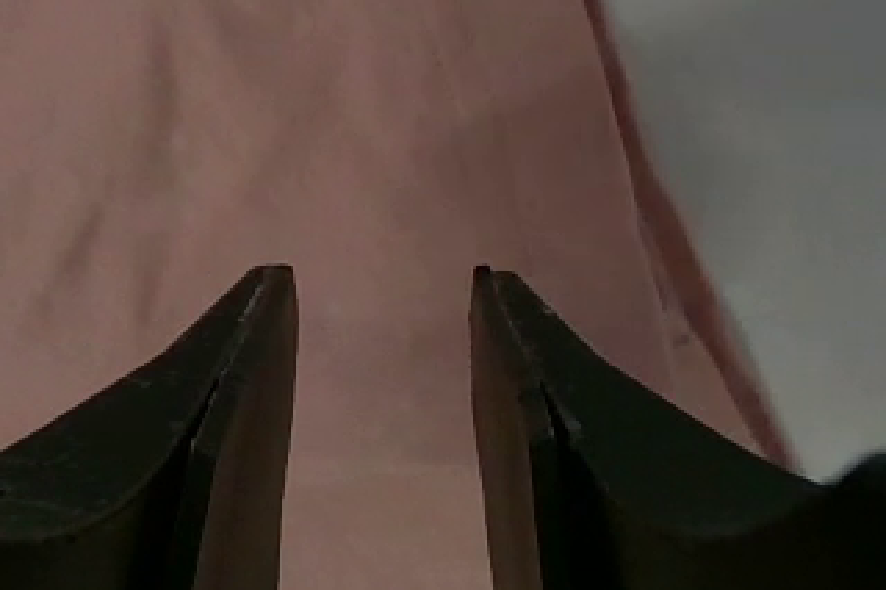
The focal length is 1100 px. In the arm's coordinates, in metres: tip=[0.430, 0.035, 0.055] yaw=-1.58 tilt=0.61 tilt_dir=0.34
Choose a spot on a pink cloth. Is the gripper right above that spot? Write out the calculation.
Pink cloth: at (317, 54)
Where the gripper would land: (447, 177)
Offset right in the image ≈ -0.024 m
Offset up in the image ≈ 0.021 m
Image right, in the arm's axes = (cos(yaw), sin(yaw)) = (cos(-1.58), sin(-1.58)) = (-0.009, -1.000)
Image up, in the arm's axes = (-sin(yaw), cos(yaw)) = (1.000, -0.009)
Move = offset right × image right + offset up × image up = -0.024 × (-0.009, -1.000) + 0.021 × (1.000, -0.009) = (0.021, 0.024) m
Target = tip + move = (0.430, 0.035) + (0.021, 0.024) = (0.451, 0.059) m
Length of the move = √(0.021² + 0.024²) = 0.032 m
Lined up (within 0.02 m)? 0.032 ≥ 0.02, so no
